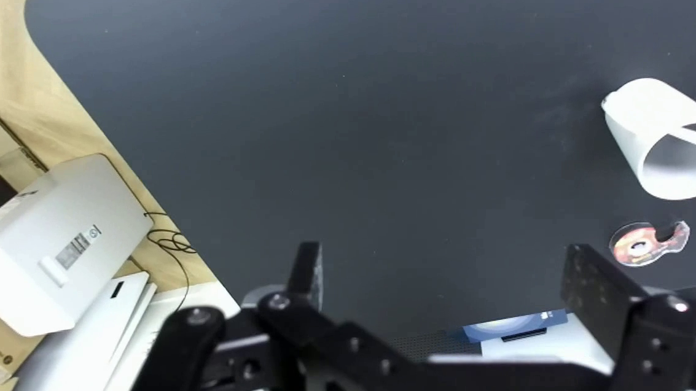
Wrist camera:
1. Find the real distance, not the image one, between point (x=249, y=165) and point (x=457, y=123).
Roughly 11.6 inches in a straight line.
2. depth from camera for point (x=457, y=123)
I'd estimate 22.1 inches.
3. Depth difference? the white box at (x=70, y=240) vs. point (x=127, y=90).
Just about 33.9 inches.
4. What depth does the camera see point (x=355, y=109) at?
Roughly 22.5 inches.
